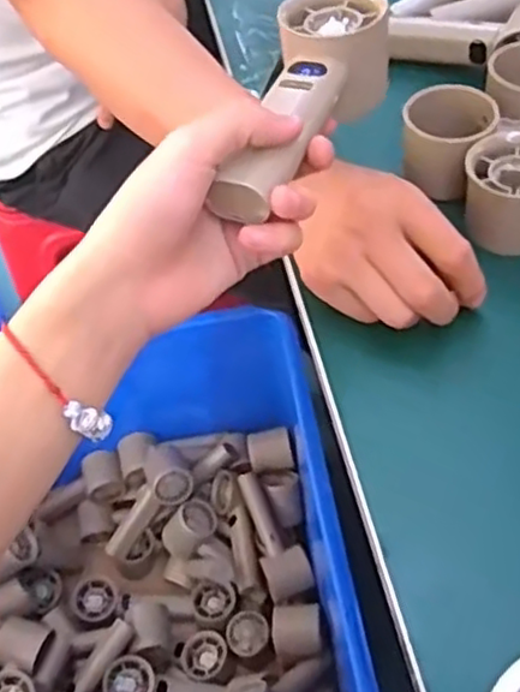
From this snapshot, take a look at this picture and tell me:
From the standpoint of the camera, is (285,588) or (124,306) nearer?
(124,306)

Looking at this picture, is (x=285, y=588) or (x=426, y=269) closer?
(x=426, y=269)

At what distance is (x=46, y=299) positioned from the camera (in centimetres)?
31.3

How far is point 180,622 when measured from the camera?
101.4 centimetres

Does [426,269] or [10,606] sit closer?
[426,269]

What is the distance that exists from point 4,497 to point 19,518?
0.014m

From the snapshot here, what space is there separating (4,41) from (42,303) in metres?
0.527

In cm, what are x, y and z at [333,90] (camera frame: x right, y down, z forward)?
(3.7, -12.8, 37.1)

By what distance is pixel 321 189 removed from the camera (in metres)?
0.425

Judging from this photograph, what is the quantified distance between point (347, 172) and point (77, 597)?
0.779 meters

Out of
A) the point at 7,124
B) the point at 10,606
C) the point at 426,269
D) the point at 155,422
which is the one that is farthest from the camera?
the point at 155,422

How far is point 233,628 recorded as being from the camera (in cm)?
97.3

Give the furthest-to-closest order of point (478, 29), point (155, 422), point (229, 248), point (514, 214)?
point (155, 422)
point (478, 29)
point (514, 214)
point (229, 248)

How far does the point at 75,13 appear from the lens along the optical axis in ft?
1.595

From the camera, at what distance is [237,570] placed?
0.967m

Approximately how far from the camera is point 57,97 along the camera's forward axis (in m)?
0.778

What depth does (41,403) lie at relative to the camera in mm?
321

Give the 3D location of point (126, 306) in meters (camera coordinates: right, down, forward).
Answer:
(-0.056, -0.017, 0.321)

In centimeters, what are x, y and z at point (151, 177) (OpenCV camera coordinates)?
(-4.4, -6.9, 30.6)

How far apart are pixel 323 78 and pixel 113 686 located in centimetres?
77.1

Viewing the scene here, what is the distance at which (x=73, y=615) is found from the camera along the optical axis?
1023mm

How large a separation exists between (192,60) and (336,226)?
169mm
